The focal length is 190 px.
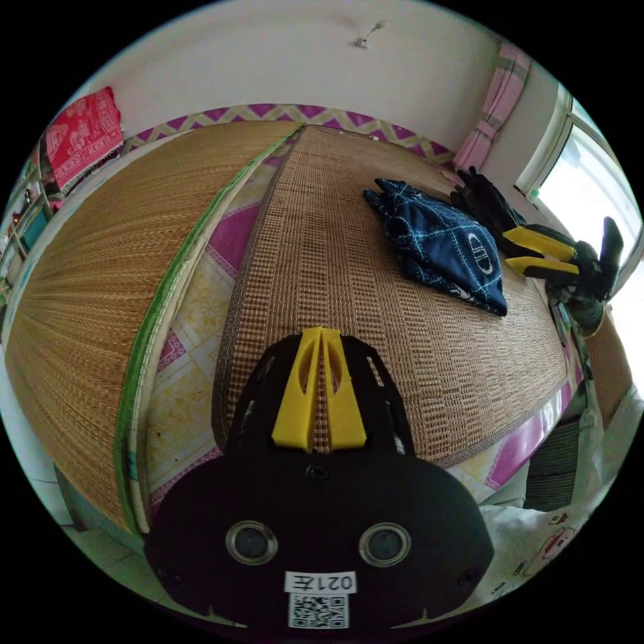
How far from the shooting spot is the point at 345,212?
0.37m

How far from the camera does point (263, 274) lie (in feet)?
0.83

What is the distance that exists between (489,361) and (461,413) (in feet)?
0.45

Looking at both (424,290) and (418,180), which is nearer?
(424,290)

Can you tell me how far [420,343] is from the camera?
25.5 centimetres

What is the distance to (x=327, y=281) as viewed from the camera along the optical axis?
0.27 meters

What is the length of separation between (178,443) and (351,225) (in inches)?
17.60

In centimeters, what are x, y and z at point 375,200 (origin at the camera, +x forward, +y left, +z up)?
(39.8, -12.7, 31.3)

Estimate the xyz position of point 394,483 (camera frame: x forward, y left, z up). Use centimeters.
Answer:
(4.2, -2.1, -4.6)

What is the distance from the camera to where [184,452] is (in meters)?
0.15

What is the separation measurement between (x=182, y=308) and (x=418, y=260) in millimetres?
392

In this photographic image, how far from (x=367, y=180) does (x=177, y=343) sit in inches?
26.41

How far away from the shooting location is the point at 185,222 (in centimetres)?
26.3

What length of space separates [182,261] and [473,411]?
1.660 feet

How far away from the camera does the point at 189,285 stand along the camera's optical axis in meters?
0.24

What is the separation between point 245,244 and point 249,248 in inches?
1.20

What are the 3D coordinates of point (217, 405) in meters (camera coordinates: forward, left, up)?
(0.167, 0.111, -0.081)

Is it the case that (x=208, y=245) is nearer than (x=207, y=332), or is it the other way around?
(x=207, y=332)

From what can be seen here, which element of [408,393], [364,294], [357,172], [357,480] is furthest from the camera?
[357,172]

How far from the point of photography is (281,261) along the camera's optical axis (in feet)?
0.89

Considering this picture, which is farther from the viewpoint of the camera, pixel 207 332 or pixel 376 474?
pixel 207 332

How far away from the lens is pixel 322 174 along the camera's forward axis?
45.9 centimetres

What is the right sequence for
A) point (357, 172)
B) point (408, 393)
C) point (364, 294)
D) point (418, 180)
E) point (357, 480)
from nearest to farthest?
point (357, 480) → point (408, 393) → point (364, 294) → point (357, 172) → point (418, 180)
